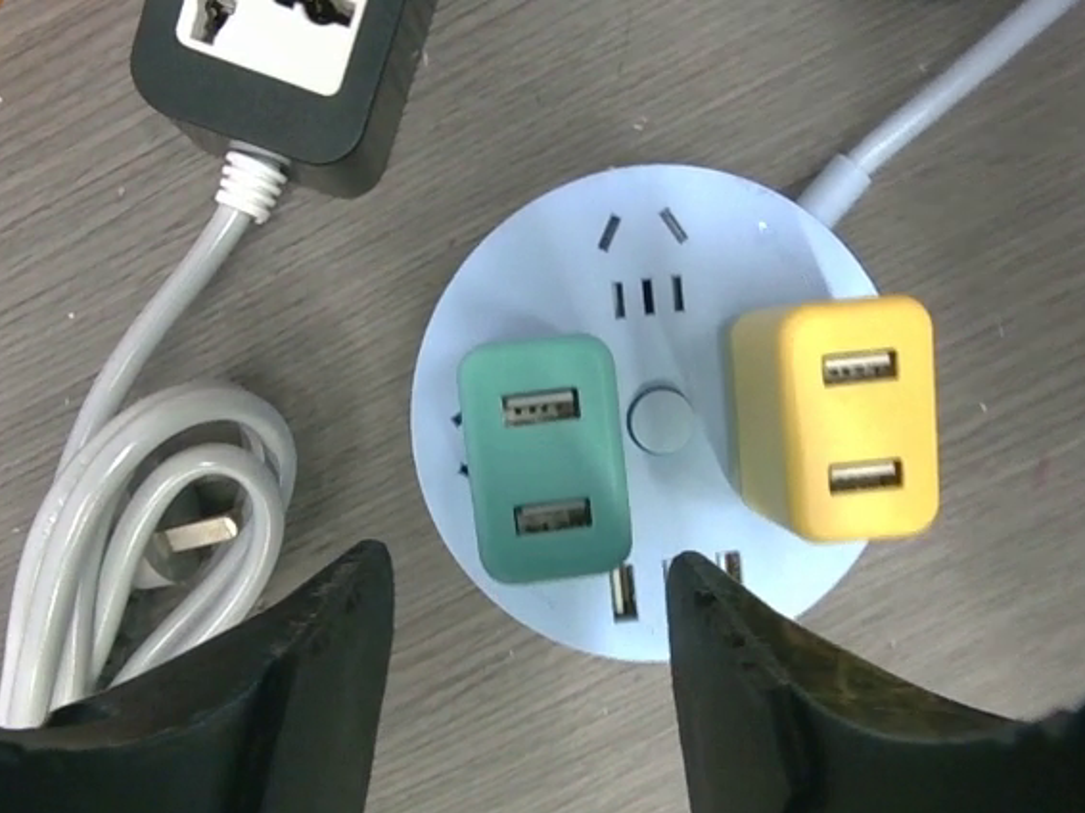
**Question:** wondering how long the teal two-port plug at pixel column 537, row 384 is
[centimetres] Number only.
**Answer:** 3.9

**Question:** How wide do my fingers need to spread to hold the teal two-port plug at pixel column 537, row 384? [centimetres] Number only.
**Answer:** 2.5

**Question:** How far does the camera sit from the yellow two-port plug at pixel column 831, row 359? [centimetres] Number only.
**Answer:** 13.3

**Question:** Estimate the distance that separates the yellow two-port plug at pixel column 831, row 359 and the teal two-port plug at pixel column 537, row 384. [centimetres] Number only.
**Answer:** 4.7

